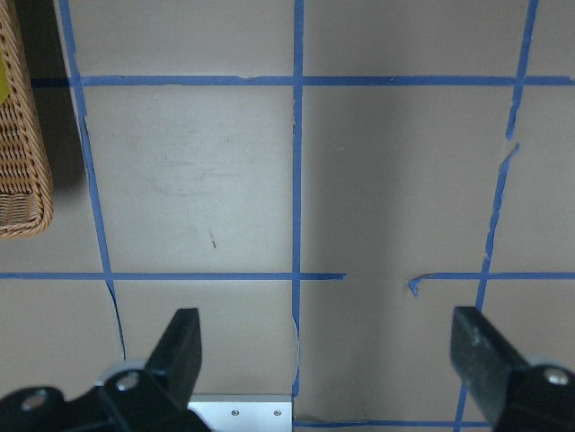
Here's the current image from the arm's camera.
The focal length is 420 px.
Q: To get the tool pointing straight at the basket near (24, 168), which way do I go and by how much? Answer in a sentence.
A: To face the basket head-on, the hand should translate 31.6 centimetres to the left and 2.5 centimetres up.
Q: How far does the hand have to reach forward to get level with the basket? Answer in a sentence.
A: Moving straight along its axis, the tool tip reaches the level of the basket after 30.7 centimetres.
